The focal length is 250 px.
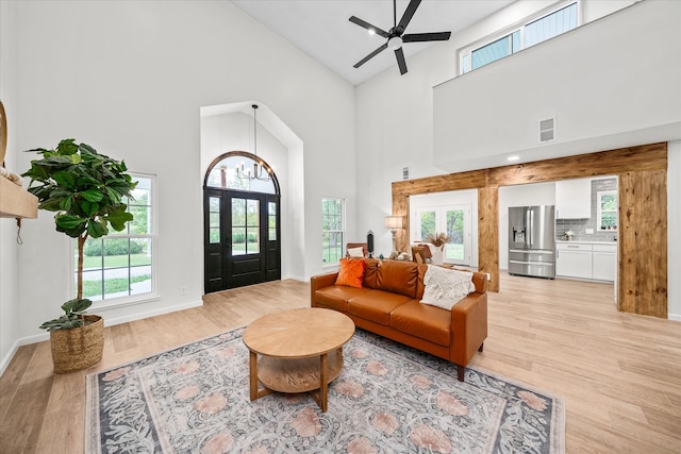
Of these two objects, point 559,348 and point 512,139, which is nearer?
point 559,348

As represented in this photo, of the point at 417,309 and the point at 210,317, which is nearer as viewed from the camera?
the point at 417,309

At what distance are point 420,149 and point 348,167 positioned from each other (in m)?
2.06

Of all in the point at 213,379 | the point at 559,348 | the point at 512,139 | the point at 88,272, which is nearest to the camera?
the point at 213,379

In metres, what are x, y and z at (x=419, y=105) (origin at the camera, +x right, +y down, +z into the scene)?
(1.90, -2.91, 5.97)

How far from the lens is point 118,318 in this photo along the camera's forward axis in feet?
11.1

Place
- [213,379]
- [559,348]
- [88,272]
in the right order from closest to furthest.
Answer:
[213,379]
[559,348]
[88,272]

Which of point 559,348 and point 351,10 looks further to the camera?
point 351,10

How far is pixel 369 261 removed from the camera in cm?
360

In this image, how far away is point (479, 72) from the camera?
413cm

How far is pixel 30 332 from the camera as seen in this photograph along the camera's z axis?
2.87 metres

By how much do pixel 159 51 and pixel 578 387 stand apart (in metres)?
6.43

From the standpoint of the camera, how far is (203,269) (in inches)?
191

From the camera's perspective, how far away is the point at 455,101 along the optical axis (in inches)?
175

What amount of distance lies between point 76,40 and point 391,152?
5776 mm

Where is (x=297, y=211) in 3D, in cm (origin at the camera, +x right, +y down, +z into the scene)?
(-107, -40, 616)

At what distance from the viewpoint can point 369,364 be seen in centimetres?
238

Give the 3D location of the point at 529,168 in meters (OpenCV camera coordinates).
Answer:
(3.43, -1.06, 4.52)

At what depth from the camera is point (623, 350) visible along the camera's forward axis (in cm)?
263

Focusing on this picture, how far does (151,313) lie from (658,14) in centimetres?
738

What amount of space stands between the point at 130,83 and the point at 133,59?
0.37m

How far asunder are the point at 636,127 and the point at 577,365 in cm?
290

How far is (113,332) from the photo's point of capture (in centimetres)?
314
